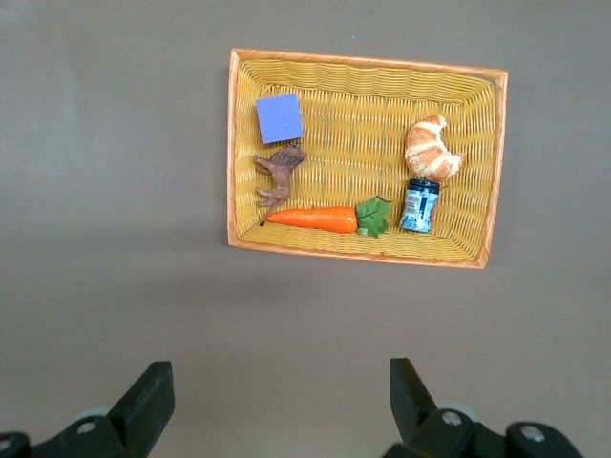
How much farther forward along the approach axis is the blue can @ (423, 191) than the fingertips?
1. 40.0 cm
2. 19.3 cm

1. 40.0 cm

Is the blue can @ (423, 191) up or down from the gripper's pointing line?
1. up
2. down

1. up

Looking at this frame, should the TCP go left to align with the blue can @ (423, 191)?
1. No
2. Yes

1. No

